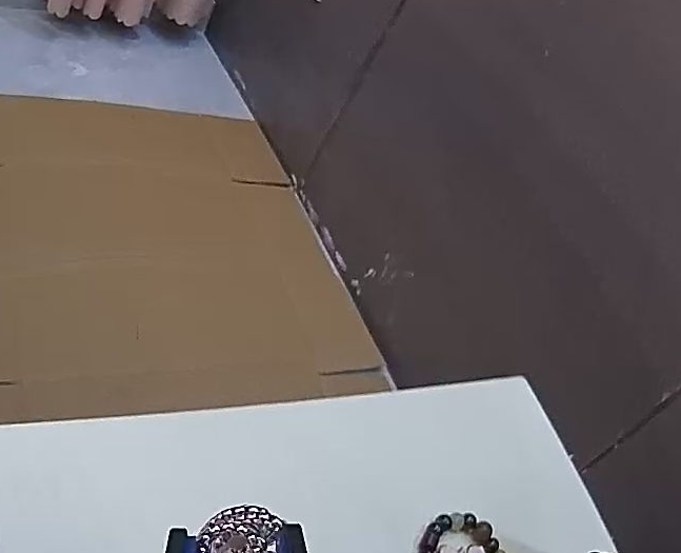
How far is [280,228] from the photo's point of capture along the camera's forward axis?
119.1cm

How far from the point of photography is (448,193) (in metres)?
0.971

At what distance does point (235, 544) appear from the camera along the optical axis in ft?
0.378

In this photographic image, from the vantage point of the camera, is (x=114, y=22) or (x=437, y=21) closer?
(x=437, y=21)

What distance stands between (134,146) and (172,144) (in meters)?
0.087

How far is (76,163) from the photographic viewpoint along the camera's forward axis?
1069 millimetres

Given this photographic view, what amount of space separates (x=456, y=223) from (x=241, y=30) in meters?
0.885

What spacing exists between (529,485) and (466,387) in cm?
6.8

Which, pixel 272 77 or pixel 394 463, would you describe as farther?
pixel 272 77

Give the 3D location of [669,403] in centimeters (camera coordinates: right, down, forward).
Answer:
(38.2, 12.7, 66.3)

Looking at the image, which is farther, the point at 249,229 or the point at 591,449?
the point at 249,229

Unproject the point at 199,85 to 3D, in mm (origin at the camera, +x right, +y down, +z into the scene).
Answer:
(-319, -462, 1477)

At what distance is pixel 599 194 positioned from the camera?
760 mm

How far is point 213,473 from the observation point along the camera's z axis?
25.4 cm

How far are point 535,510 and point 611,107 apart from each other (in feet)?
1.928

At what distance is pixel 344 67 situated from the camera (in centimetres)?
118.7

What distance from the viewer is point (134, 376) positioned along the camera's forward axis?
811 mm

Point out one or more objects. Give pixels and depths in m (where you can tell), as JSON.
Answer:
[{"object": "dark wall panel", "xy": [652, 78], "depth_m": 0.697}, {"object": "white table", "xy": [125, 478], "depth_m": 0.232}, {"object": "bracelet", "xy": [457, 526]}]
